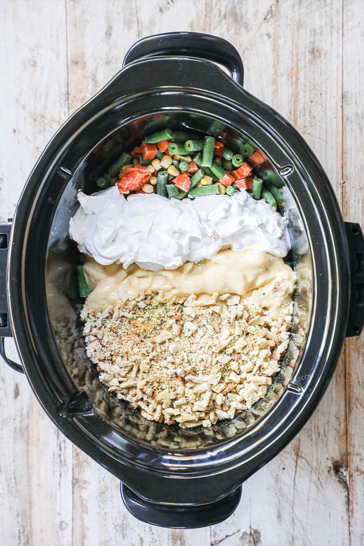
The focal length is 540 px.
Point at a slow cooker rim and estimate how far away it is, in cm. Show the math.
Location: (28, 188)
Opposite edges: (14, 220), (284, 122)
Size in the image = sqrt((284 - 14)^2 + (220 - 122)^2) = 287 px
Actual size ≈ 22.3 cm
Depth = focal length * actual size / size in the image = 540 * 22.3 / 287 = 42.0 cm
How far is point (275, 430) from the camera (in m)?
0.426
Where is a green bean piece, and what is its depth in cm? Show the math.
Location: (82, 283)
Opposite edges: (79, 265), (85, 297)
Size in the image = sqrt((85 - 79)^2 + (297 - 265)^2) = 33 px
Actual size ≈ 3.0 cm
Depth = focal length * actual size / size in the image = 540 * 3.0 / 33 = 49.1 cm
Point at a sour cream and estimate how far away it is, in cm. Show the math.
Location: (174, 229)
Opposite edges: (69, 229), (285, 229)
Size in the image = 285 - 69 = 216 px
Actual size ≈ 19.0 cm
Depth = focal length * actual size / size in the image = 540 * 19.0 / 216 = 47.5 cm
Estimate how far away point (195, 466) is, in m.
0.431
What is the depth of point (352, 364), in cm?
53.0
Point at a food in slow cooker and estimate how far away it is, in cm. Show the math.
Location: (185, 279)
Opposite edges: (176, 131), (194, 426)
Size in the image = sqrt((194 - 176)^2 + (426 - 131)^2) = 296 px
Actual size ≈ 26.1 cm
Depth = focal length * actual size / size in the image = 540 * 26.1 / 296 = 47.6 cm
